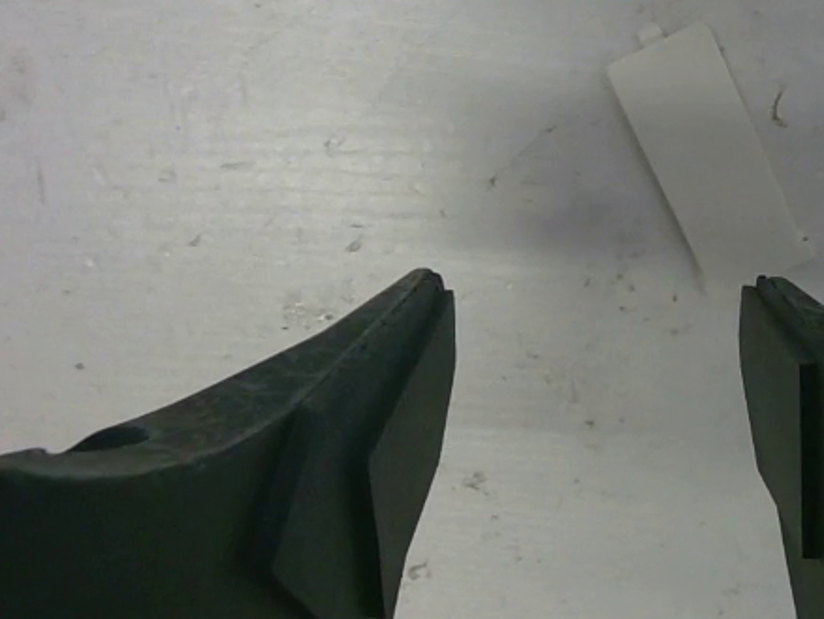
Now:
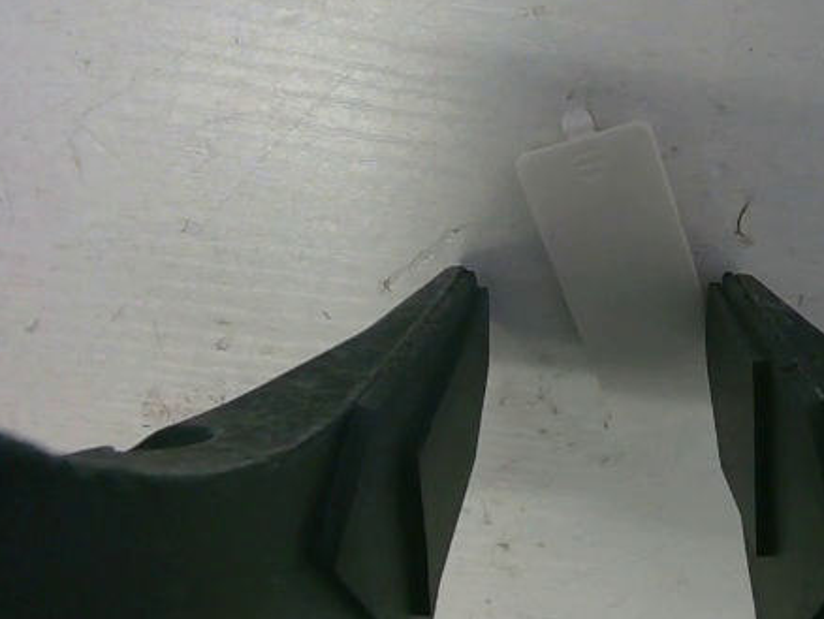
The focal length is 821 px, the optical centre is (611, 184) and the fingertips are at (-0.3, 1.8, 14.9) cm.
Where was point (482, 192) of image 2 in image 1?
[570, 95]
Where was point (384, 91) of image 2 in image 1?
[495, 15]
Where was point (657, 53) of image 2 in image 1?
out of view
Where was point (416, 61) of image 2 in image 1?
out of view
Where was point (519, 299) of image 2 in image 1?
[604, 185]
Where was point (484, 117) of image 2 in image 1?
[571, 31]
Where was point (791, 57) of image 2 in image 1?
out of view
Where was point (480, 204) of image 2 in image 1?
[569, 105]
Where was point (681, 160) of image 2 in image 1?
[729, 58]
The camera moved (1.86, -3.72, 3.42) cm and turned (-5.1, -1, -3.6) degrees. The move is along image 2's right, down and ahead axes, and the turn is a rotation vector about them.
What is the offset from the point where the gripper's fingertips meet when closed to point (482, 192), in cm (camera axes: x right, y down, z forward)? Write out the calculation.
In image 1: (570, 95)
Lens distortion: small
With the camera's turn undone = (570, 95) rotated by (5.1, 1, 3.6) degrees = (592, 18)
Shift in y = 18 − 192 = -174 px
Pixels from centre = 18 − 184 = -166 px
Depth = (focal length × move down − pixels from centre × move ahead) ÷ shift = (821 × (-3.72) − (-166) × 3.42) ÷ (-174) = (-3054.12 − (-567.72)) ÷ (-174) = -2486.4 ÷ (-174) = 14.3 cm
Right of the camera = (x − centre x) × depth ÷ focal length = (482 − 611) × 14.3 ÷ 821 = -2.2 cm
Down from the camera = (y − centre y) × depth ÷ focal length = (192 − 184) × 14.3 ÷ 821 = 0.1 cm
Offset = (right, down, depth) − fingertips = (-2.2, 0.1, 14.3) − (-0.3, 1.8, 14.9) = (-1.9, -1.7, -0.6) cm
Is that point where the fingertips would close? maybe
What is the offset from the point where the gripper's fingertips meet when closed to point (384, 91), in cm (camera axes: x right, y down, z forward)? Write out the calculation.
In image 1: (495, 15)
Lens distortion: small
With the camera's turn undone = (495, 15) rotated by (5.1, 1, 3.6) degrees = (520, -69)
Shift in y = -69 − 91 = -160 px
Pixels from centre = -69 − 184 = -253 px
Depth = (focal length × move down − pixels from centre × move ahead) ÷ shift = (821 × (-3.72) − (-253) × 3.42) ÷ (-160) = (-3054.12 − (-865.26)) ÷ (-160) = -2188.86 ÷ (-160) = 13.7 cm
Right of the camera = (x − centre x) × depth ÷ focal length = (384 − 611) × 13.7 ÷ 821 = -3.8 cm
Down from the camera = (y − centre y) × depth ÷ focal length = (91 − 184) × 13.7 ÷ 821 = -1.6 cm
Offset = (right, down, depth) − fingertips = (-3.8, -1.6, 13.7) − (-0.3, 1.8, 14.9) = (-3.5, -3.4, -1.2) cm
Is that point where the fingertips would close? no
